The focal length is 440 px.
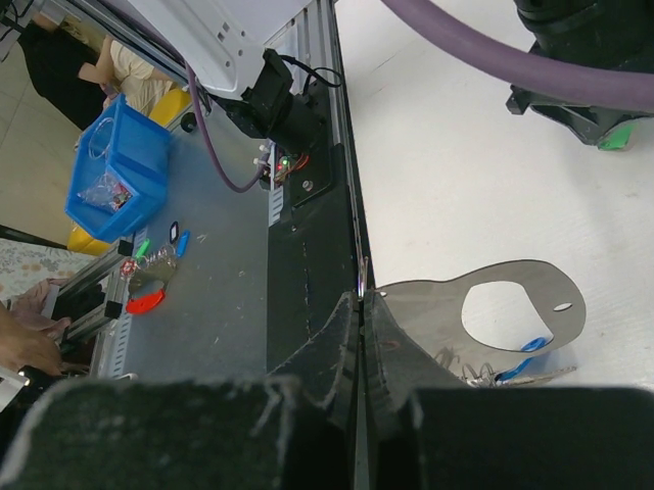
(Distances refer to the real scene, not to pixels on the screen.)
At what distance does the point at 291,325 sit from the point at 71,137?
2.853 meters

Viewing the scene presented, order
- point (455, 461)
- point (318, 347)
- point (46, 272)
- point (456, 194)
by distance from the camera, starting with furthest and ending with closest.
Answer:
1. point (46, 272)
2. point (456, 194)
3. point (318, 347)
4. point (455, 461)

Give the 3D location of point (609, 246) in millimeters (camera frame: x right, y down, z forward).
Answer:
(201, 1, 296)

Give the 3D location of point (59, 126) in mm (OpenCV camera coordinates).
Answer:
(-1588, -711, 2772)

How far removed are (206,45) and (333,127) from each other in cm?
18.2

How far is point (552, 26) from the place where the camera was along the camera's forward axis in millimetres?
193

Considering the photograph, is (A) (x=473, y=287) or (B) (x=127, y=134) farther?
(B) (x=127, y=134)

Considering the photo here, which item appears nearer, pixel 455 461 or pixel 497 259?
pixel 455 461

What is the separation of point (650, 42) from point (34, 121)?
313.3cm

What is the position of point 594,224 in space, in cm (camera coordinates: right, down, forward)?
(19.7, -1.6, 30.8)

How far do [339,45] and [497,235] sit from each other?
0.417 metres

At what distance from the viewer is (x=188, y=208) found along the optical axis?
76.2 centimetres

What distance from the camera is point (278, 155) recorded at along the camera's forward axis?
0.619 m

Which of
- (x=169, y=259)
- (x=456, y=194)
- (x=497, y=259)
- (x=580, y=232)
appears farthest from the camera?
(x=169, y=259)

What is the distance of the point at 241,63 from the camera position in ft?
1.576

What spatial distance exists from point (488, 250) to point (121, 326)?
642mm

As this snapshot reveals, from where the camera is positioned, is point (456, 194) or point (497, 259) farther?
point (456, 194)

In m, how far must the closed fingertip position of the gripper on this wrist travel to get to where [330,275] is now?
0.327

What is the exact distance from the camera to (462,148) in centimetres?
41.9

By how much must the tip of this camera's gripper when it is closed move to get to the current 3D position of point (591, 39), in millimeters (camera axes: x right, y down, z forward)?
(109, -114, 44)

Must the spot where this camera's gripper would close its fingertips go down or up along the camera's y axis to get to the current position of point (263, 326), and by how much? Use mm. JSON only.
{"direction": "down", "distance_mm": 76}

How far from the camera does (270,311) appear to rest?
0.519 metres

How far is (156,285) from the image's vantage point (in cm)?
73.3

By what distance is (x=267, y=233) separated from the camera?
22.95 inches

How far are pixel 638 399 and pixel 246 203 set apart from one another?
0.632 metres

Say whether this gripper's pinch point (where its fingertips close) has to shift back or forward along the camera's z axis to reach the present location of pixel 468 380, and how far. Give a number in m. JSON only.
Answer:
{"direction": "forward", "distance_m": 0.181}

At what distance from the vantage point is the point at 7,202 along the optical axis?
2.415m
